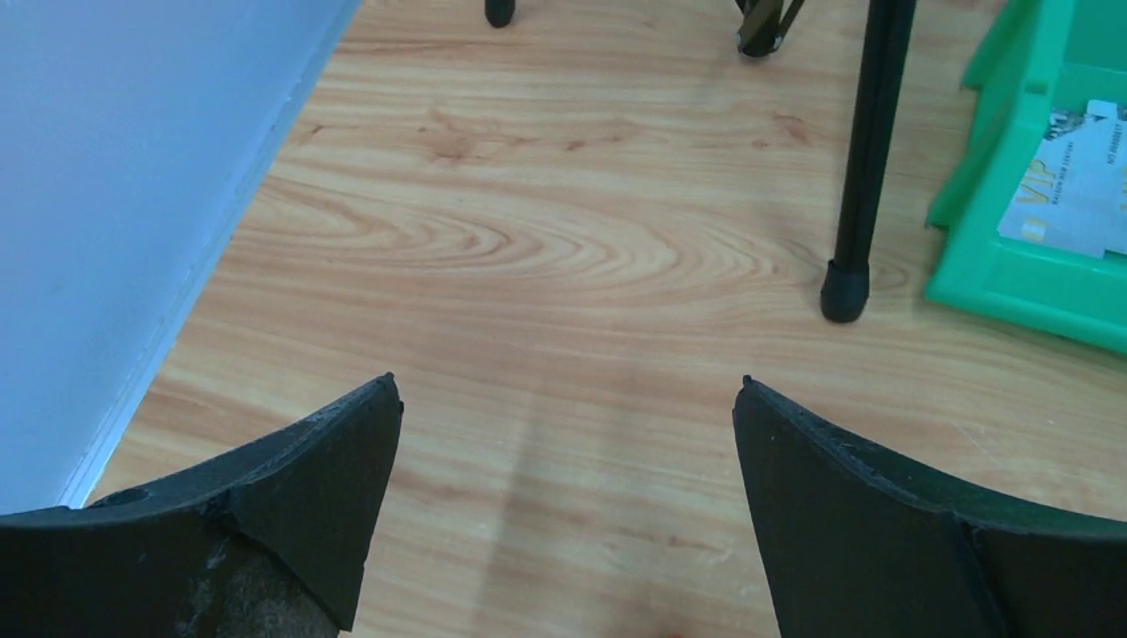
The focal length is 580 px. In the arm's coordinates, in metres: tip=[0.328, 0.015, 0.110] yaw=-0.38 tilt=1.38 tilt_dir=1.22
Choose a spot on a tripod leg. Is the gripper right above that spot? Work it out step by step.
Tripod leg: pixel (863, 198)
Spot straight below the gripper: (605, 478)
Gap right in the image ≈ 0.102 m
Gap up in the image ≈ 0.084 m
Image right, in the arm's axes = (cos(yaw), sin(yaw)) = (cos(-0.38), sin(-0.38)) = (0.929, -0.371)
Image up, in the arm's axes = (-sin(yaw), cos(yaw)) = (0.371, 0.929)
Move = gap right · image right + gap up · image up = 0.102 · (0.929, -0.371) + 0.084 · (0.371, 0.929) = (0.126, 0.040) m
Target = tip + move = (0.328, 0.015) + (0.126, 0.040) = (0.454, 0.055) m
Length of the move = √(0.126² + 0.040²) = 0.132 m
Lined up (within 0.02 m)? 0.132 ≥ 0.02, so no
